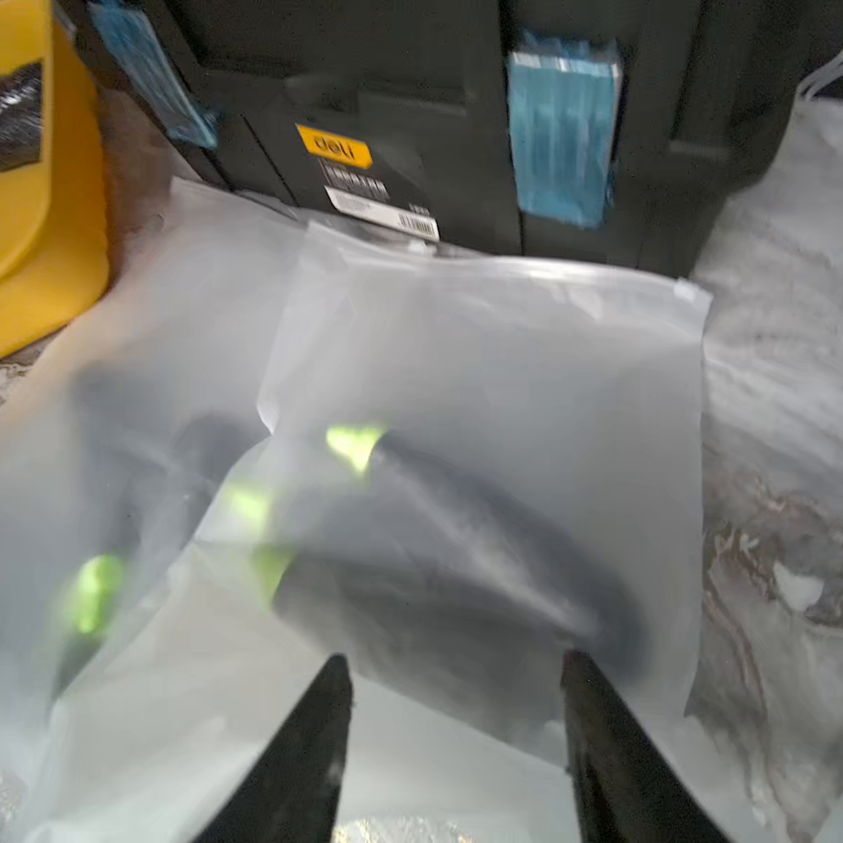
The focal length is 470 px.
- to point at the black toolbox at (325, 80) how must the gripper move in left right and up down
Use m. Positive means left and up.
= +0.073, +0.123
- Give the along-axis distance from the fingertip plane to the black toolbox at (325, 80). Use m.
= 0.228
